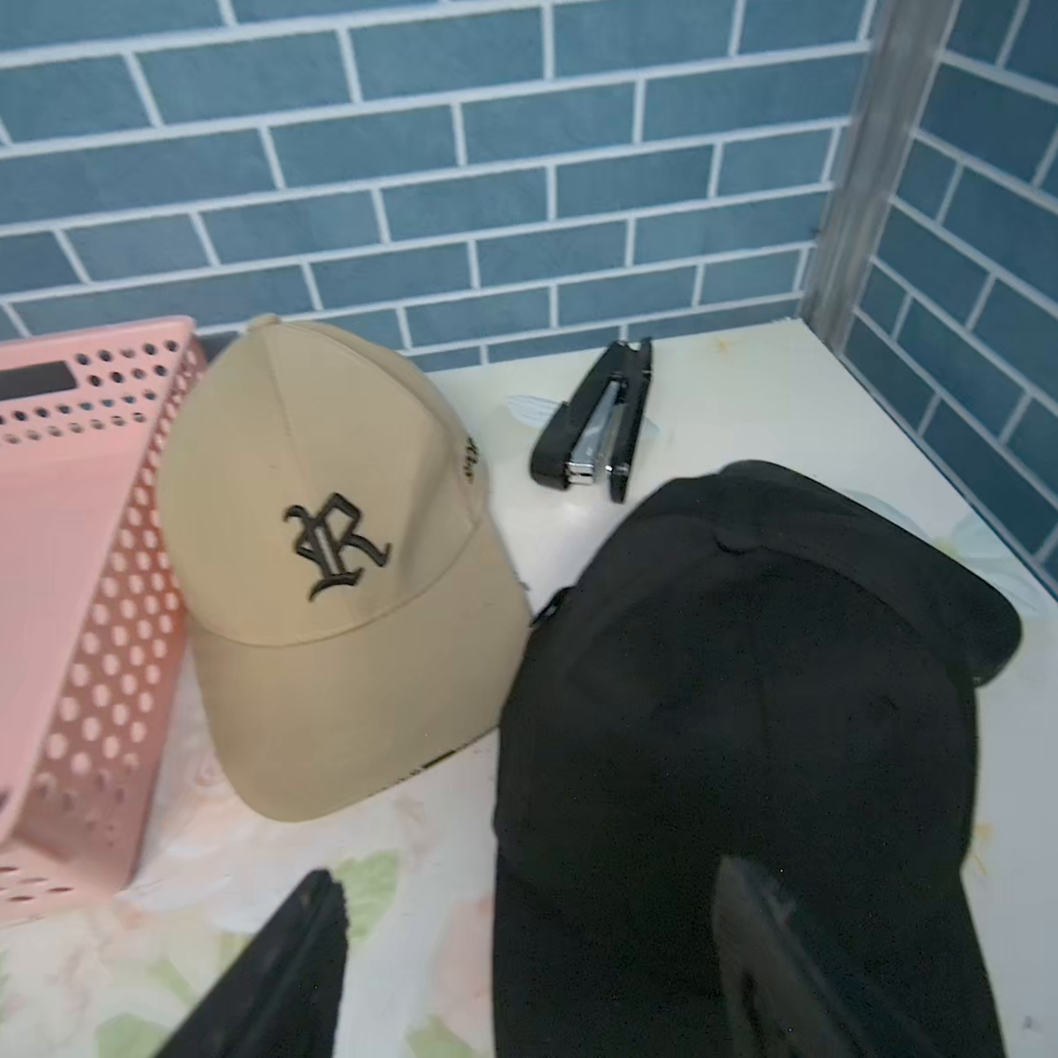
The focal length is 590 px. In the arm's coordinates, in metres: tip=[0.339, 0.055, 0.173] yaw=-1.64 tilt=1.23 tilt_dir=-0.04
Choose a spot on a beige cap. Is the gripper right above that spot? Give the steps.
Beige cap: at (329, 548)
Where the gripper would land: (550, 1032)
Error right in the image ≈ -0.100 m
Error up in the image ≈ 0.167 m
Image right, in the arm's axes = (cos(yaw), sin(yaw)) = (cos(-1.64), sin(-1.64)) = (-0.069, -0.998)
Image up, in the arm's axes = (-sin(yaw), cos(yaw)) = (0.998, -0.069)
Move = error right × image right + error up × image up = -0.100 × (-0.069, -0.998) + 0.167 × (0.998, -0.069) = (0.174, 0.088) m
Goal = tip + move = (0.339, 0.055) + (0.174, 0.088) = (0.513, 0.143) m
Length of the move = √(0.174² + 0.088²) = 0.195 m
Lined up (within 0.02 m)? 0.195 ≥ 0.02, so no
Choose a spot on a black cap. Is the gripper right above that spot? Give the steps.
Black cap: at (743, 685)
Where the gripper would land: (550, 1032)
Error right in the image ≈ 0.067 m
Error up in the image ≈ 0.075 m
Image right, in the arm's axes = (cos(yaw), sin(yaw)) = (cos(-1.64), sin(-1.64)) = (-0.069, -0.998)
Image up, in the arm's axes = (-sin(yaw), cos(yaw)) = (0.998, -0.069)
Move = error right × image right + error up × image up = 0.067 × (-0.069, -0.998) + 0.075 × (0.998, -0.069) = (0.070, -0.072) m
Goal = tip + move = (0.339, 0.055) + (0.070, -0.072) = (0.409, -0.017) m
Length of the move = √(0.070² + (-0.072)²) = 0.100 m
Lined up (within 0.02 m)? 0.100 ≥ 0.02, so no
